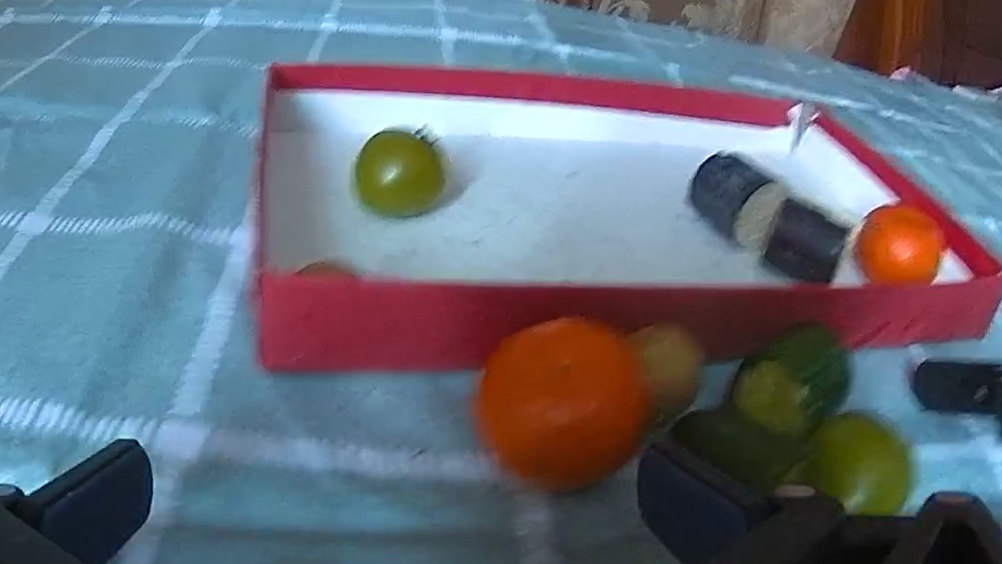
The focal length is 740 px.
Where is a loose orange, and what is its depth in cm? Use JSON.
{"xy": [560, 403], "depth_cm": 16.5}
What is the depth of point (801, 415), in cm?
18.1
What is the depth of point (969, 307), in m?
0.240
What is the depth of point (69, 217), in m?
0.271
